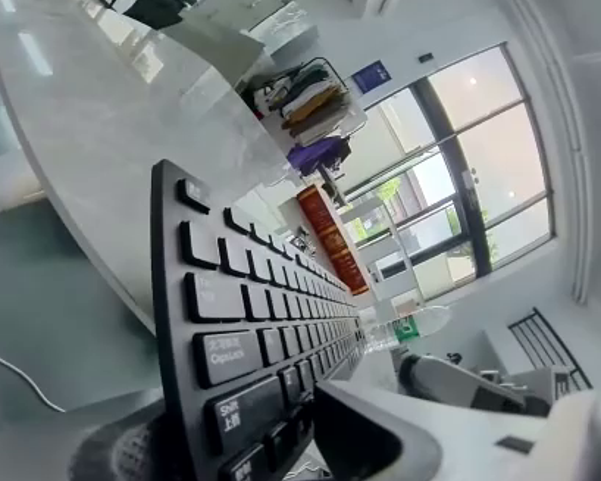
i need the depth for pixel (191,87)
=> It's roughly 0.302 metres from the lens.
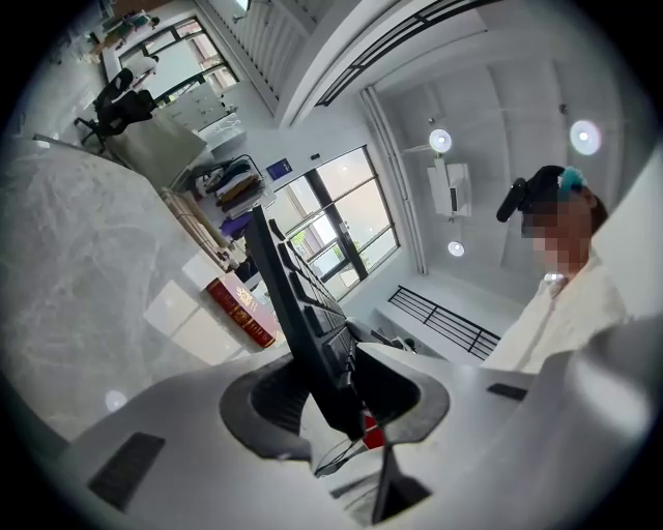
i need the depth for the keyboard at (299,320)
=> It's roughly 0.083 metres from the lens.
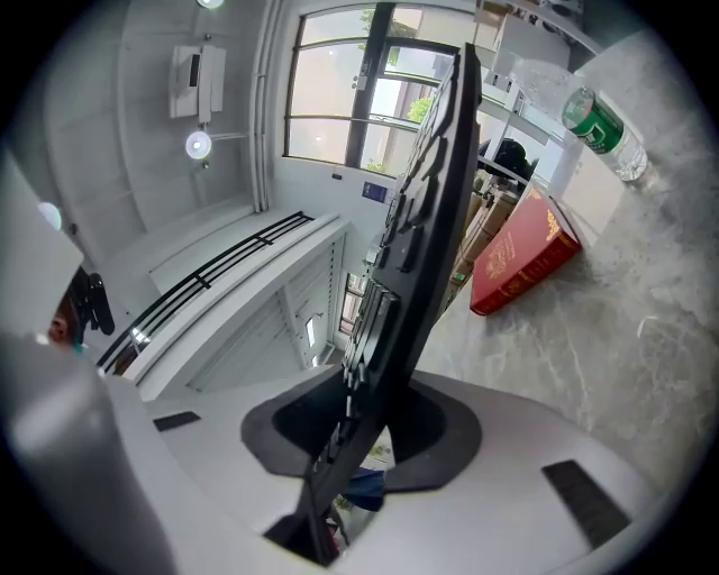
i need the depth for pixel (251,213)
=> It's roughly 3.517 metres from the lens.
